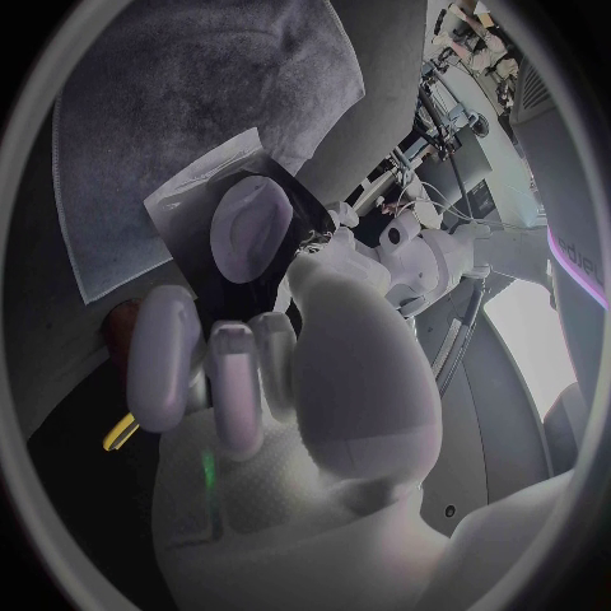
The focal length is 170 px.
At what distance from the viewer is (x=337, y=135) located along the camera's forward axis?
24.6 centimetres

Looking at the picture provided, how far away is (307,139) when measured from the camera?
0.209 meters

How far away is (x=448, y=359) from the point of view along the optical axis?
1.726 ft

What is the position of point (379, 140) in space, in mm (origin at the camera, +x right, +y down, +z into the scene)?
(216, -362, 356)

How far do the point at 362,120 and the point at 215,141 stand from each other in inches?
10.93

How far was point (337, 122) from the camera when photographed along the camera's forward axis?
8.44 inches

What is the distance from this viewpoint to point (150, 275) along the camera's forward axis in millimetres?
175

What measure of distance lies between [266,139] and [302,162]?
0.330ft

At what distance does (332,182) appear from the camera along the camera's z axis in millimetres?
410

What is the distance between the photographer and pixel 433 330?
193.4 cm

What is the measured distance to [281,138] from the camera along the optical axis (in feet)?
0.584

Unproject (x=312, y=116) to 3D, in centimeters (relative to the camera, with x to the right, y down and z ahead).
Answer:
(1.5, -20.2, 17.4)

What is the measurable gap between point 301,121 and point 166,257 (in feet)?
0.744

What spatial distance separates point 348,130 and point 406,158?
1050mm

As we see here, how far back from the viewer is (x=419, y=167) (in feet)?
3.134

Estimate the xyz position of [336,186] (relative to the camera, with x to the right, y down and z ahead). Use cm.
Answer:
(10.4, -28.0, 45.0)

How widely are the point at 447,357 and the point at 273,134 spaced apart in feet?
2.648
